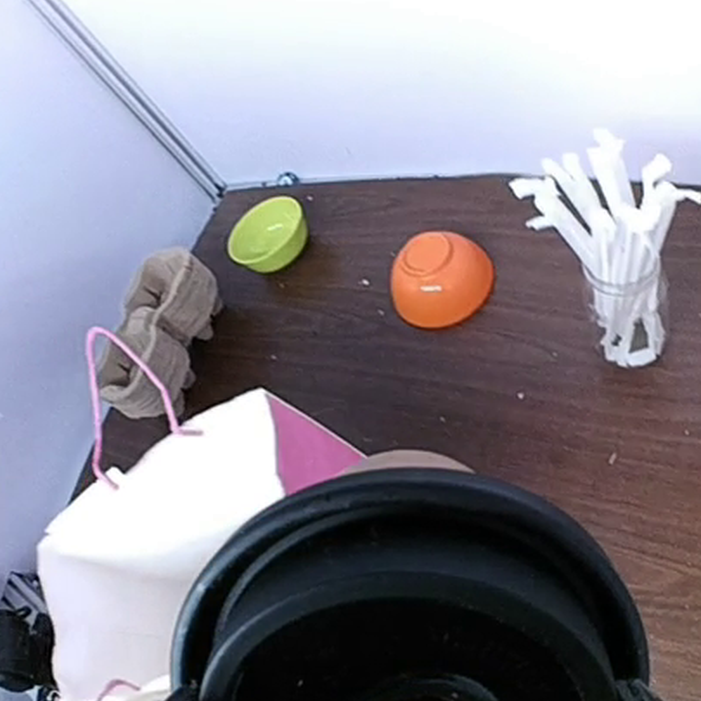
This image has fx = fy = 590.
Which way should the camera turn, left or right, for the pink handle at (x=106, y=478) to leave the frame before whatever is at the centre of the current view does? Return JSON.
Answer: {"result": "right"}
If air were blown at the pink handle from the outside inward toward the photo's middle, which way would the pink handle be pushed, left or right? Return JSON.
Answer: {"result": "right"}
